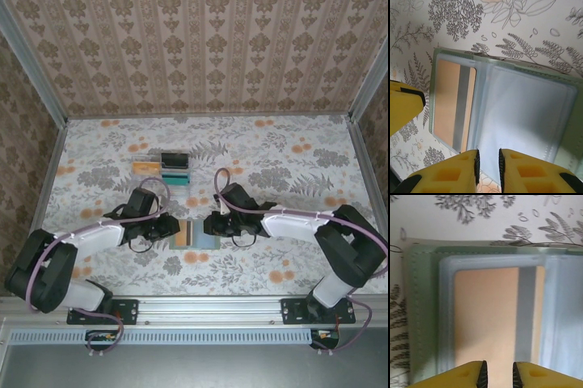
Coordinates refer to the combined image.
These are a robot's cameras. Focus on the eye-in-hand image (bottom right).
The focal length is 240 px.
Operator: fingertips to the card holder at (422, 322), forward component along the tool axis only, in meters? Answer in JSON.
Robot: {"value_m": 0.014}
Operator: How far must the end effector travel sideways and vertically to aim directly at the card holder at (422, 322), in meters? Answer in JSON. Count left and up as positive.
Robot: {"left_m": 0.033, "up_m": 0.014}
